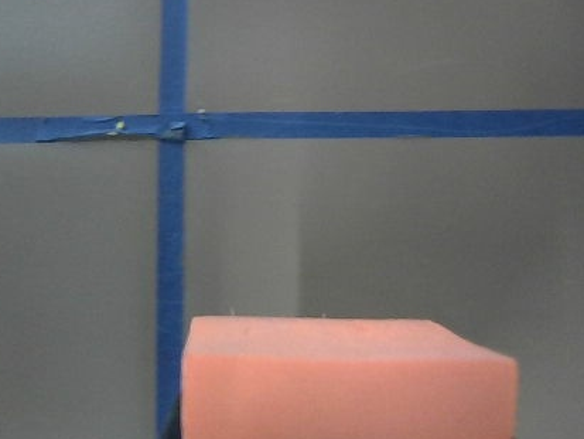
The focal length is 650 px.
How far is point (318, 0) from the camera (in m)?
0.25
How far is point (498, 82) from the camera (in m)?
0.24
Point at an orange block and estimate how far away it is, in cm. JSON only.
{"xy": [321, 419], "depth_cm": 11.1}
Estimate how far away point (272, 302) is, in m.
0.24
